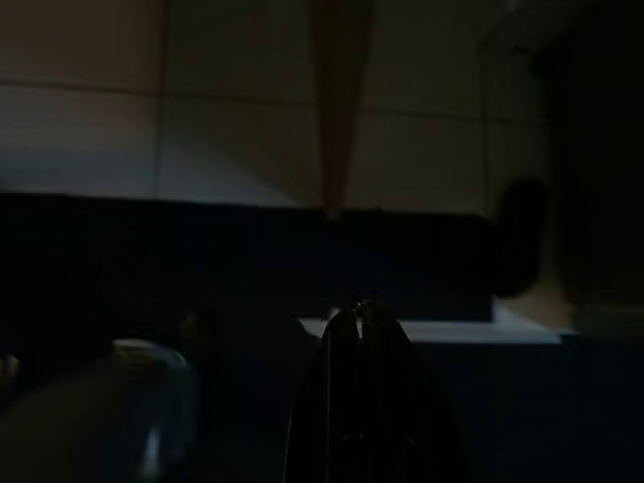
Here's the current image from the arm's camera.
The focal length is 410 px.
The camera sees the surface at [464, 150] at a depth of 681 millimetres.
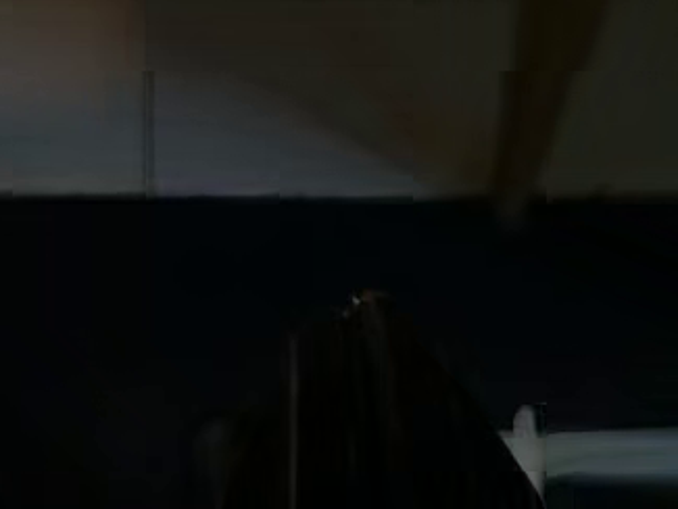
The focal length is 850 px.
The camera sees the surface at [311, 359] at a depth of 97 millimetres.
